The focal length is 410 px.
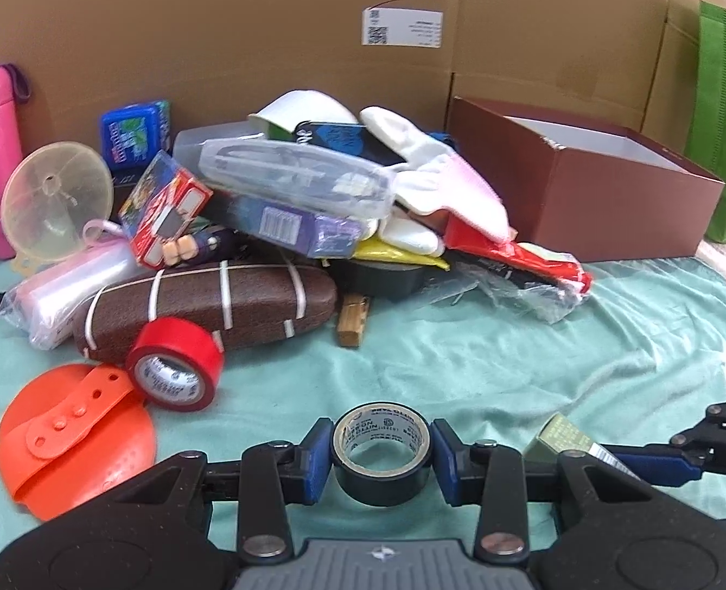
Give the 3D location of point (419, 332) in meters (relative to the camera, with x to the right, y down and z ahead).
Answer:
(0.032, 0.021, 0.228)

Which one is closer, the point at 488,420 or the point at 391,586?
the point at 391,586

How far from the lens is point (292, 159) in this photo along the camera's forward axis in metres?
0.210

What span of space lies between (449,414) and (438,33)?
0.351m

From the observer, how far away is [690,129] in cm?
40.1

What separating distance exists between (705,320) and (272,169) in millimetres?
367

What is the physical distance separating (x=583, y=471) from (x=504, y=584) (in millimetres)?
43

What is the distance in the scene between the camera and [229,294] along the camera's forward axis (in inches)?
7.61

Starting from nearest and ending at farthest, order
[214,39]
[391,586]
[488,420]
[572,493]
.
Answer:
[391,586] < [572,493] < [488,420] < [214,39]

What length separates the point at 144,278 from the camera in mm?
204

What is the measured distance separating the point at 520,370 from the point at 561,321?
0.207ft

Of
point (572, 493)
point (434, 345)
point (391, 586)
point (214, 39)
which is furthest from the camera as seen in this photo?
point (214, 39)

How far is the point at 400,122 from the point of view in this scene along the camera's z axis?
26.9 centimetres

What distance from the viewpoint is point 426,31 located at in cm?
32.8

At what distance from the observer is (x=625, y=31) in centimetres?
34.9

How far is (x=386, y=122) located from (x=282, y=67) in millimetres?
139

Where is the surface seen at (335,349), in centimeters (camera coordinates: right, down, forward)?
(-1.5, 2.9, 21.3)

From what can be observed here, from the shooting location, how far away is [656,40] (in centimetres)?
35.8

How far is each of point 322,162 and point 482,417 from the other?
15.0 centimetres

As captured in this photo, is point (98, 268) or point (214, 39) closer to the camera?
point (98, 268)

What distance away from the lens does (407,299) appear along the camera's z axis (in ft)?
0.813

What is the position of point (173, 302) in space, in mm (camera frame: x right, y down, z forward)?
(-94, 2, 184)

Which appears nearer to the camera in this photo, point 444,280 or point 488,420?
point 488,420
